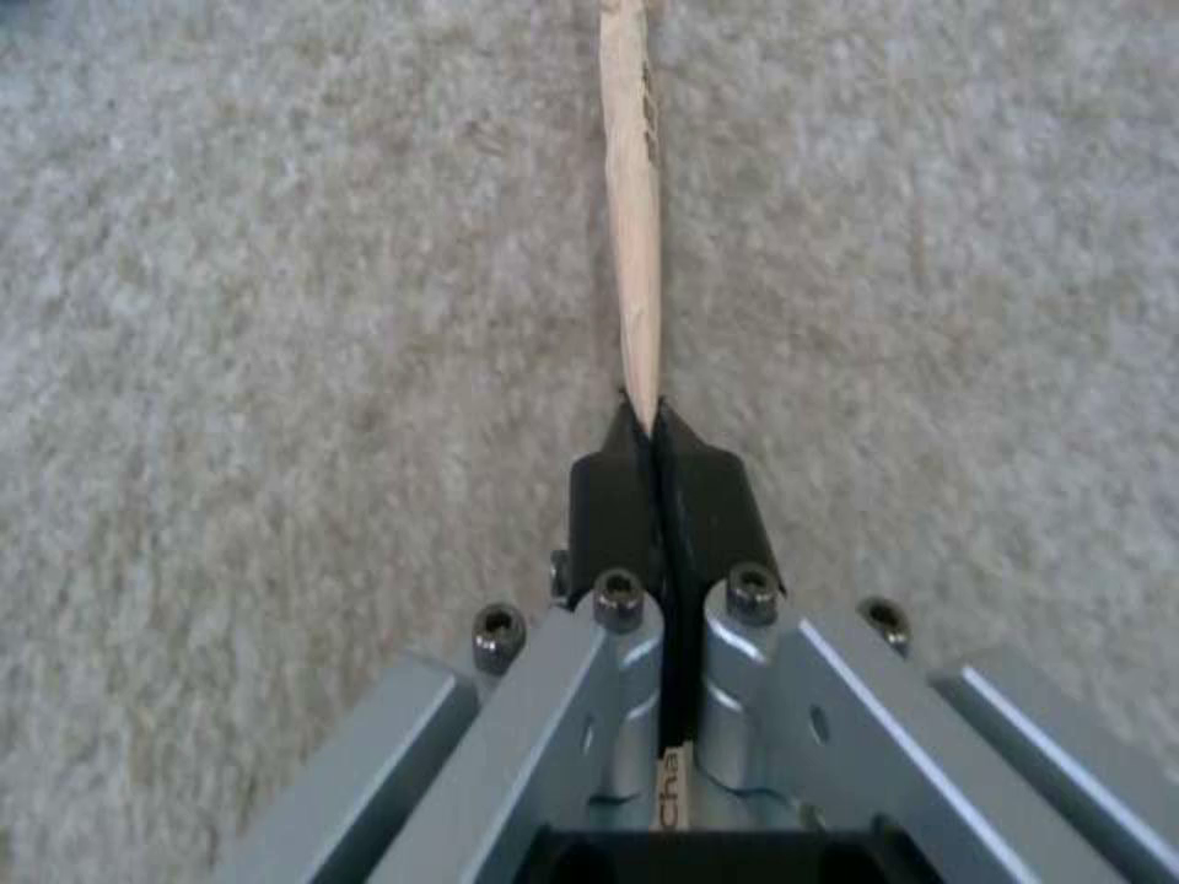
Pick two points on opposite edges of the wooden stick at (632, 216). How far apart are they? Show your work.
True span ~ 1.1 cm
Opposite edges: (610, 218), (658, 215)
Apparent span = sqrt((658 - 610)**2 + (218 - 215)**2) = 48 px
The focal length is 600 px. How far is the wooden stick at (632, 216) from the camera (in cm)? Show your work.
Distance from the camera = focal length * true span / apparent span = 600 * 1.1 / 48 = 13.8 cm
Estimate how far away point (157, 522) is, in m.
0.13
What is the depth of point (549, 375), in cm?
13.3
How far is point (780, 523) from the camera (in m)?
0.12
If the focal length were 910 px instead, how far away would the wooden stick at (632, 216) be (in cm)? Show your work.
Distance from the camera = focal length * true span / apparent span = 910 * 1.1 / 48 = 20.9 cm
